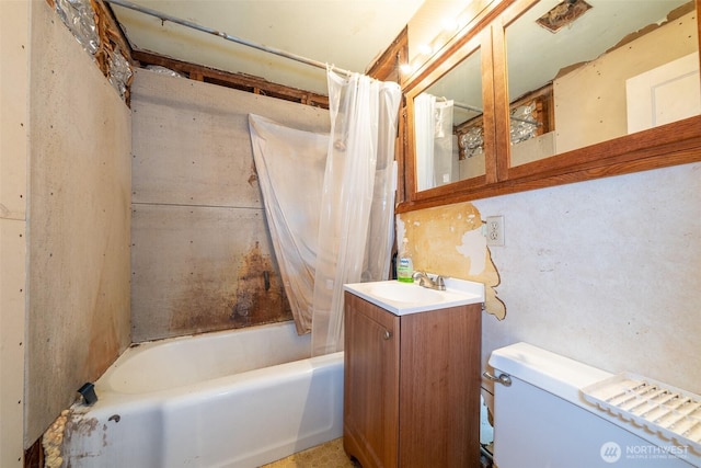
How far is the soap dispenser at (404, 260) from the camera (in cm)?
138.3
